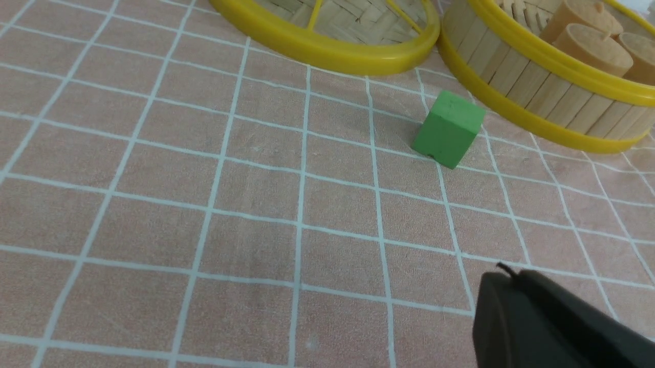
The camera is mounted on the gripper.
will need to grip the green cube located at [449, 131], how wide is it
34 mm
